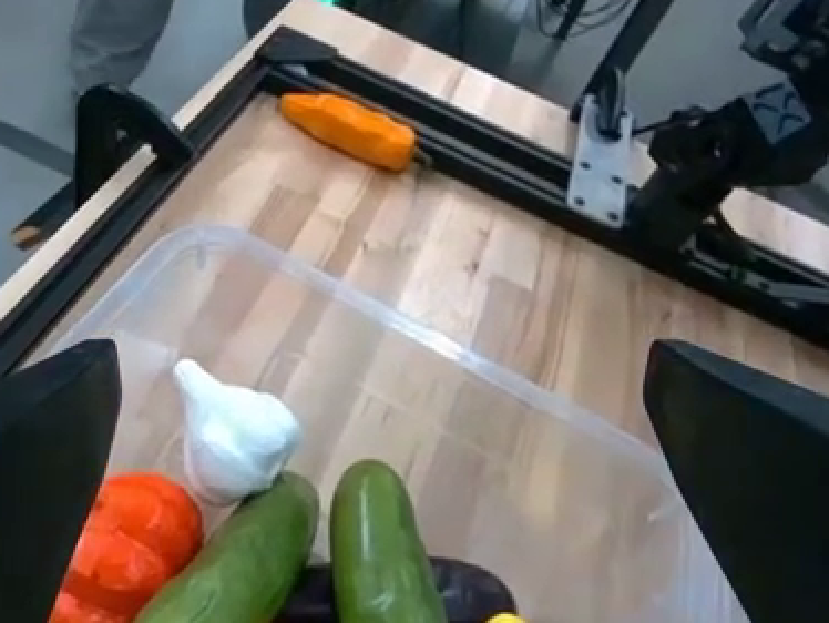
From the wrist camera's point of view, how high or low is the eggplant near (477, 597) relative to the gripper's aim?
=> 21.8 centimetres down
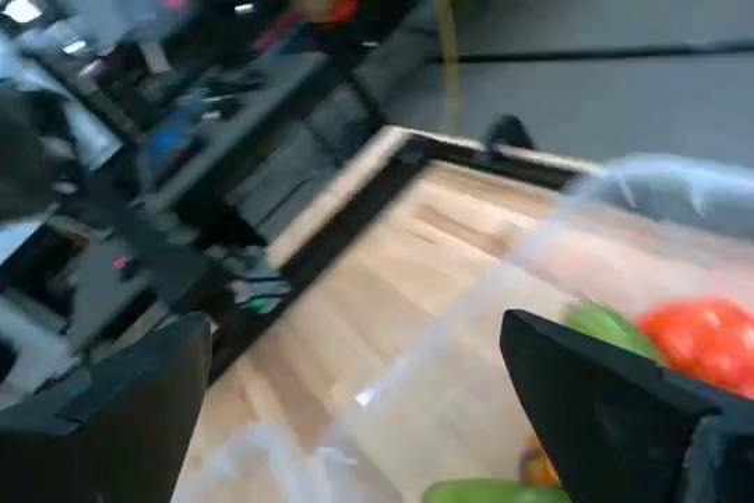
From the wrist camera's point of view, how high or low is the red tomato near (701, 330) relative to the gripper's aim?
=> 6.7 centimetres down
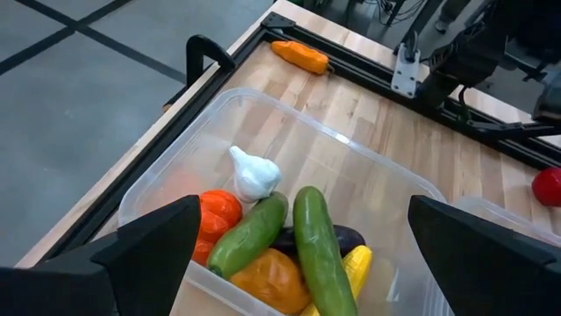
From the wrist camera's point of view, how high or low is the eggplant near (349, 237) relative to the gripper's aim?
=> 15.2 centimetres down
